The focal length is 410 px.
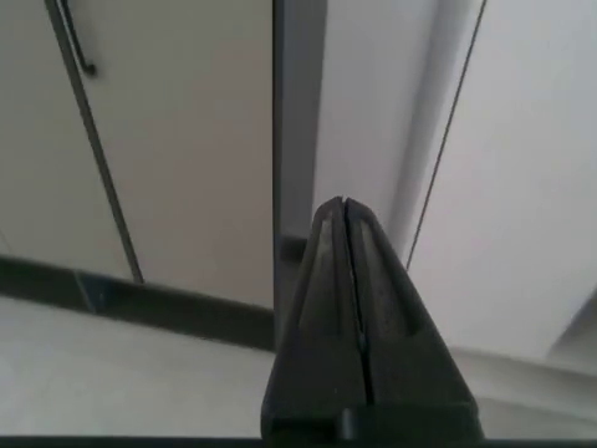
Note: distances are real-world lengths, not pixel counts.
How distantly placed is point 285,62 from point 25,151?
0.410m

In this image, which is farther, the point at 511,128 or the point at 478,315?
the point at 478,315

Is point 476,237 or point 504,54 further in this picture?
point 476,237

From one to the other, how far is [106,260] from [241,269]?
0.842 ft

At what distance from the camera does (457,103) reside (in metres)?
0.411

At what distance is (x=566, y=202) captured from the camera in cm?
46.0

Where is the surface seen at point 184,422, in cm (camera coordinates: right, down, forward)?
(-18.7, 32.6, 66.5)

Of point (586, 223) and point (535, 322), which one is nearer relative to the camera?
point (586, 223)

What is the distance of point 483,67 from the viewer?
0.381 metres

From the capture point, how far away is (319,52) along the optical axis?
1.991 ft

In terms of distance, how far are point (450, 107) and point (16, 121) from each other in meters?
0.551

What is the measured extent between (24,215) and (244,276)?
15.07 inches

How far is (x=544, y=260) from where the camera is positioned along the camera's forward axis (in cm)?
52.5

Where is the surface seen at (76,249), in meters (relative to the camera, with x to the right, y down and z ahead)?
(-0.388, 0.045, 0.719)

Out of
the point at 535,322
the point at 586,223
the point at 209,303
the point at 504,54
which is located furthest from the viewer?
the point at 209,303

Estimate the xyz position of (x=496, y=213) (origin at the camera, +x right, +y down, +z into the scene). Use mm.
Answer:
(244, -13, 490)

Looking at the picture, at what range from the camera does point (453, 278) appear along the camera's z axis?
1.903 feet

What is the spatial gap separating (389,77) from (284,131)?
278 millimetres

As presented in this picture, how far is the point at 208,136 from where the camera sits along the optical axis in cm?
50.0

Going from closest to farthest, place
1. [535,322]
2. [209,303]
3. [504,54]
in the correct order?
1. [504,54]
2. [535,322]
3. [209,303]

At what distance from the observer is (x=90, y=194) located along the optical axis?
0.616 m

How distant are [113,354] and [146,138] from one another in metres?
0.438

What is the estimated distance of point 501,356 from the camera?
2.405ft
